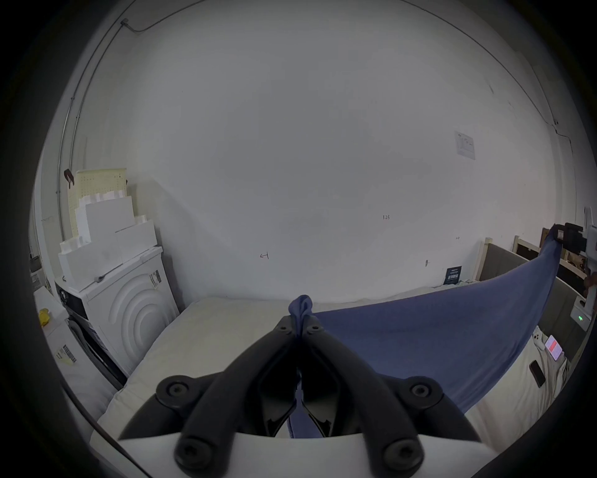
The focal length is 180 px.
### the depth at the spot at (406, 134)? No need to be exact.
approximately 72 centimetres

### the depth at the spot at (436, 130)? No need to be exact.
approximately 70 centimetres

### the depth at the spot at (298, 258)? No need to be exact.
approximately 90 centimetres

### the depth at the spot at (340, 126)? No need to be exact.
approximately 72 centimetres

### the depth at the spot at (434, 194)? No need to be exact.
approximately 80 centimetres

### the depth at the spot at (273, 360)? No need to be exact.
approximately 6 centimetres

